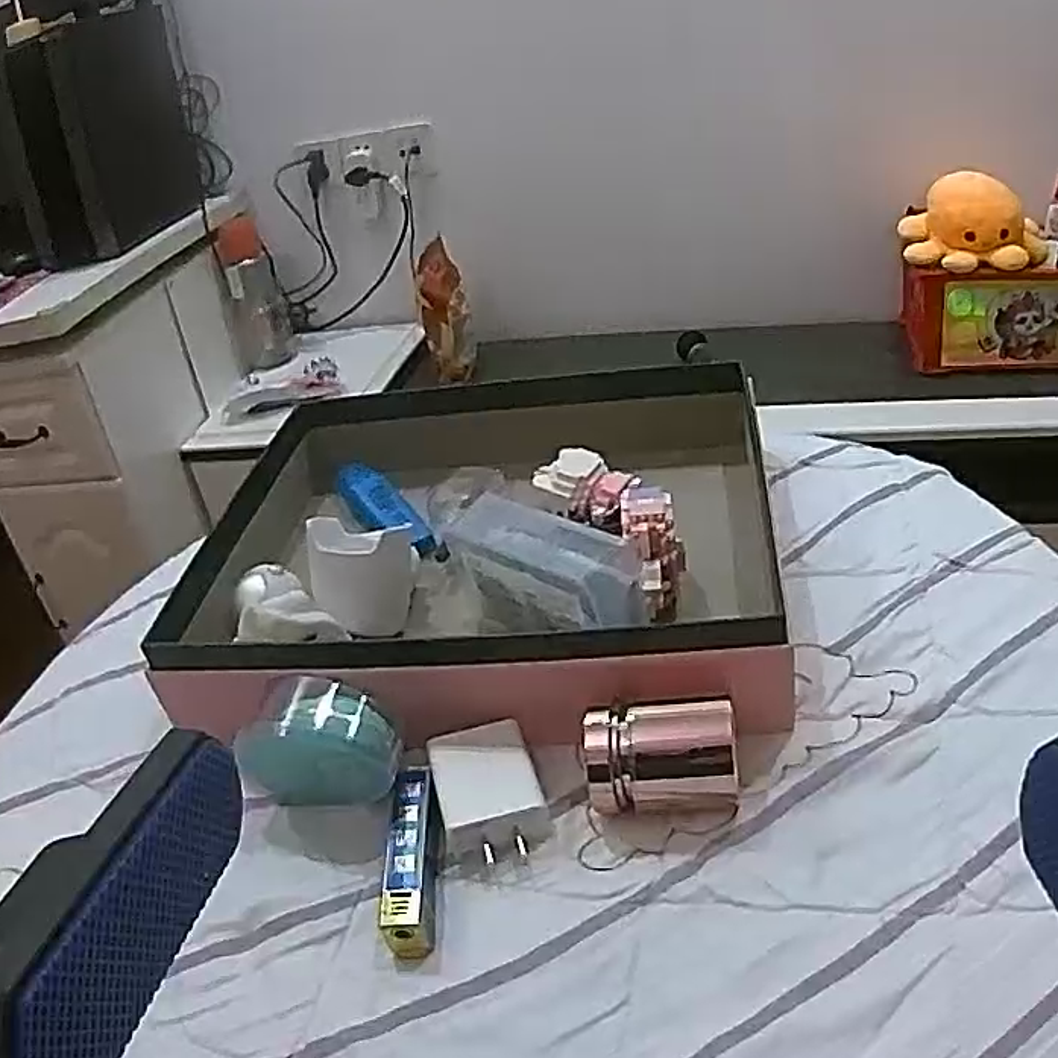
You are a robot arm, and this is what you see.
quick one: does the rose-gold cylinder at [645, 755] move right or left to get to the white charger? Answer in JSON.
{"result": "left"}

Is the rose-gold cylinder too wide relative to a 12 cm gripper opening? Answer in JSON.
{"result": false}

